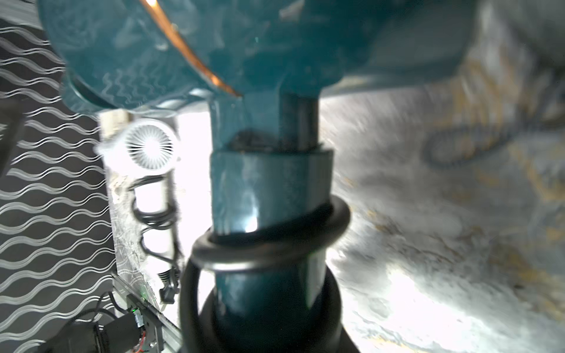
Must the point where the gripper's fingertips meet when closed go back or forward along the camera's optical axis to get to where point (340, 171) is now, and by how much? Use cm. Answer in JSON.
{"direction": "forward", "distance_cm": 3.8}

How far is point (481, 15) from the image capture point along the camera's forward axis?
8.7 cm

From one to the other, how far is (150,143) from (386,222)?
266 millimetres

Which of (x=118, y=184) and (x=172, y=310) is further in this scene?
(x=118, y=184)

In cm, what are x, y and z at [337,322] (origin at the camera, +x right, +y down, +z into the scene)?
(2.0, 4.3, 6.1)

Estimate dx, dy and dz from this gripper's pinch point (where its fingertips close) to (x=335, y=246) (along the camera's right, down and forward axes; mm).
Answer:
(43, -2, 45)

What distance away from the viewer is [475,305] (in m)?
0.095

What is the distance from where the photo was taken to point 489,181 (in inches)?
3.51

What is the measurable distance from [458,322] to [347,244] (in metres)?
0.061

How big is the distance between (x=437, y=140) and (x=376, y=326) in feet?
0.363

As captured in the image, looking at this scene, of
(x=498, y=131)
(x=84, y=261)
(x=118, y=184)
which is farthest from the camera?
(x=84, y=261)

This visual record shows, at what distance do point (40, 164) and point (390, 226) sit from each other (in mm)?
839

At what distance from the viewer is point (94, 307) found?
0.583m

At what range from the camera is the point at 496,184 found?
0.088 metres

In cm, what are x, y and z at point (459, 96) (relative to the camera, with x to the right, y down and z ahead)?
(8.8, -3.4, 9.3)

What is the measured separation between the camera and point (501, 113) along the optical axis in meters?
0.085

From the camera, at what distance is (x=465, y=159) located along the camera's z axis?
9.4cm

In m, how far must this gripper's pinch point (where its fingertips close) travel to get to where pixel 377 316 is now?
0.079

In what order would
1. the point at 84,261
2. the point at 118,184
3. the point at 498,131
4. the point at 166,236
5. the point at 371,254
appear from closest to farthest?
the point at 498,131 < the point at 371,254 < the point at 166,236 < the point at 118,184 < the point at 84,261

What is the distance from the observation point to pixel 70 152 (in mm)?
593

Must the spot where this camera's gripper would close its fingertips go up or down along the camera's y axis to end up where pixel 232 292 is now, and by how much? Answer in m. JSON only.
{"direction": "up", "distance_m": 0.020}

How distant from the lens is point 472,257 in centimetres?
9.5

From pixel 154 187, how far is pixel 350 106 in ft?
0.868

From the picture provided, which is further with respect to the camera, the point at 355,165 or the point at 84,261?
the point at 84,261

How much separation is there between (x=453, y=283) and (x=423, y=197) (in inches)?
1.65

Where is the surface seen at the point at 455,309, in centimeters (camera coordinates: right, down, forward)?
(9.3, 6.5, 10.0)

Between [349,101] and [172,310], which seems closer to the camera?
[349,101]
